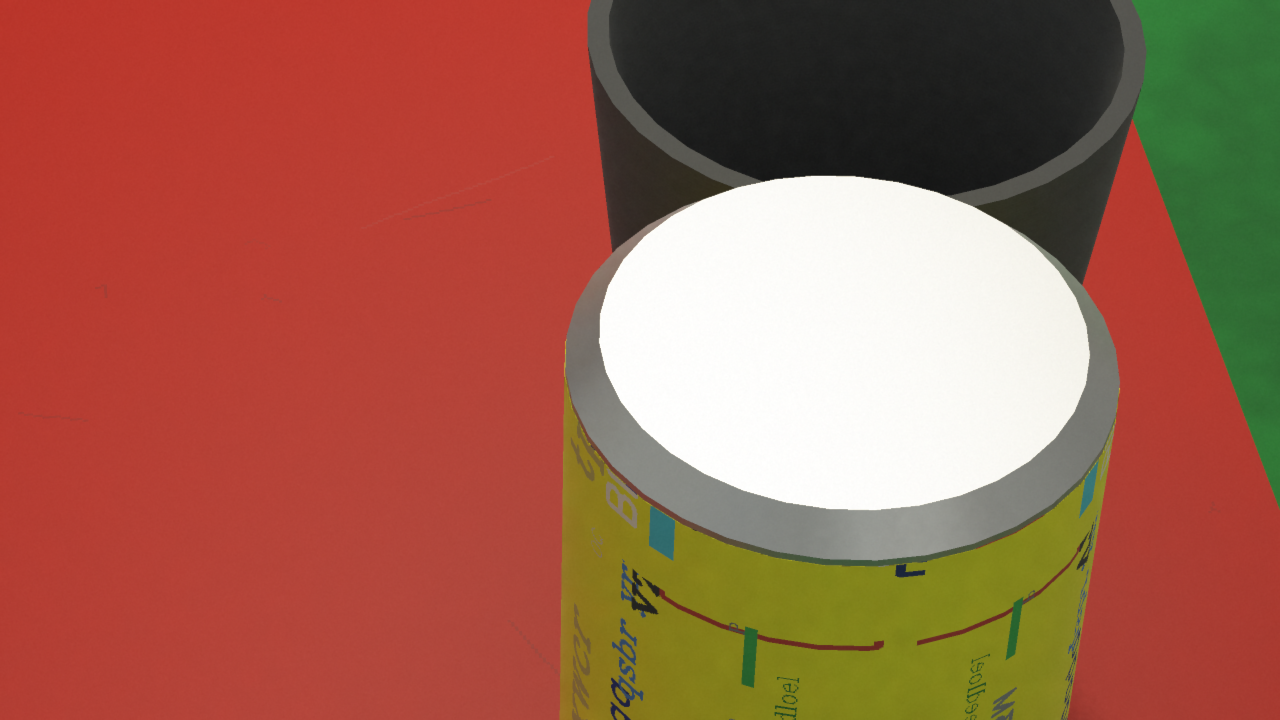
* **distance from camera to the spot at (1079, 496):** 41 cm
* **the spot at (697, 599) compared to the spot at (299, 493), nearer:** The spot at (697, 599)
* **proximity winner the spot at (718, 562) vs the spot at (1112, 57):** The spot at (718, 562)
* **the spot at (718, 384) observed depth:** 41 cm
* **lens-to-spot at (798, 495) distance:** 40 cm
